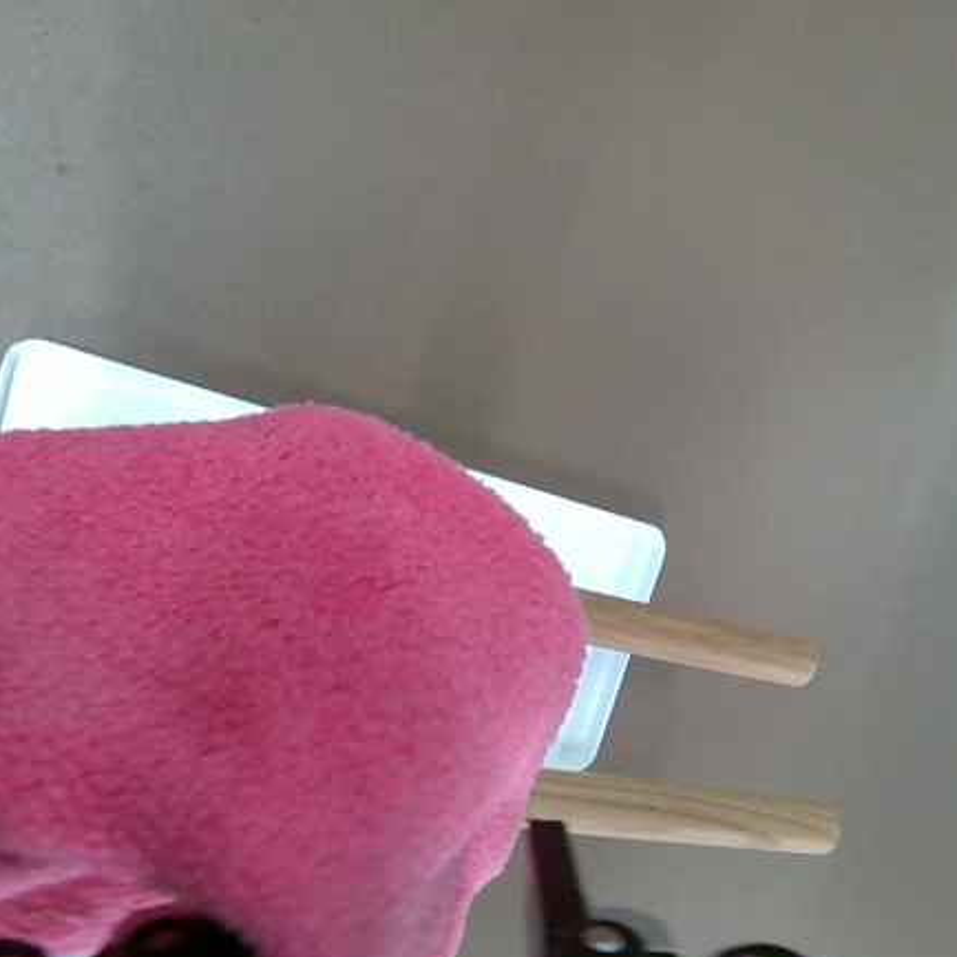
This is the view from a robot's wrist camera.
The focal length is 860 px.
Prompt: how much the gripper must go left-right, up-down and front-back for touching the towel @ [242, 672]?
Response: Left by 1.8 cm, then up by 4.9 cm, then back by 4.9 cm

